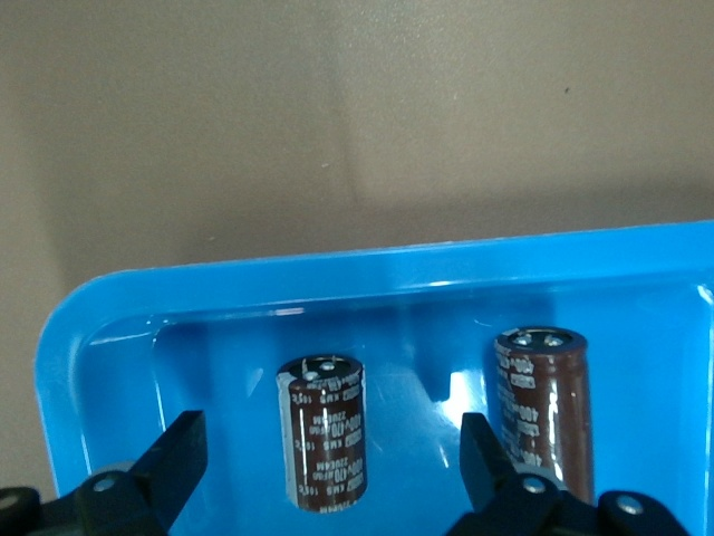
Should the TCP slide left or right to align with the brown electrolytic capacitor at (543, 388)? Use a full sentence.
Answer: The lateral correction needed for the brown electrolytic capacitor at (543, 388) is to the right.
